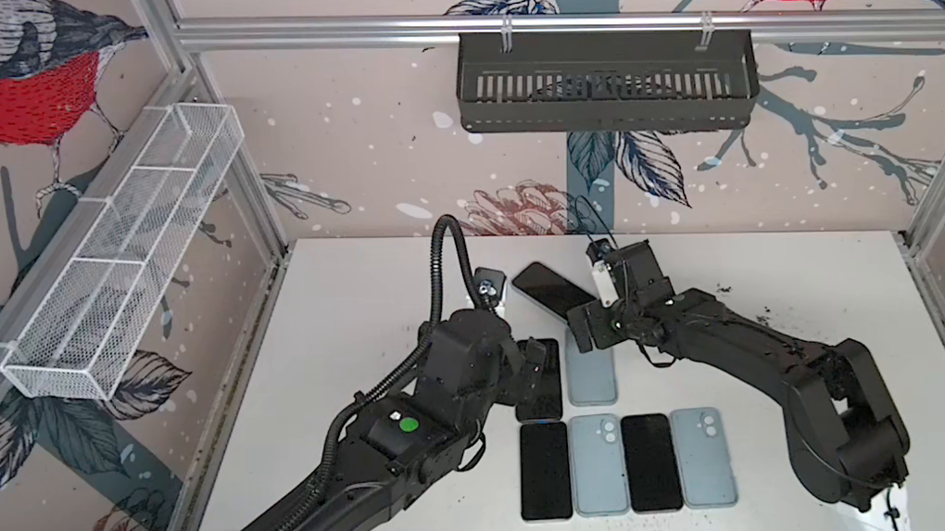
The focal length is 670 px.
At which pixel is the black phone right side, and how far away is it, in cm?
(648, 447), 96.9 cm
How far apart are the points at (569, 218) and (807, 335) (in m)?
0.47
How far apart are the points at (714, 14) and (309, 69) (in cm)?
61.1
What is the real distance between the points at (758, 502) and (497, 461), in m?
0.36
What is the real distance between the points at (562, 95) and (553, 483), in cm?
60.6
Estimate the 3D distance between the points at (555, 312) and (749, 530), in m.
0.45
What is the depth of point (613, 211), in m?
1.26
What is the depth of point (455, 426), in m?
0.59
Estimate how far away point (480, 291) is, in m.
0.67
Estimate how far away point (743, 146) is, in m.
1.16
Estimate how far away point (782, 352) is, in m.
0.65
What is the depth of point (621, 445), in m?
0.97
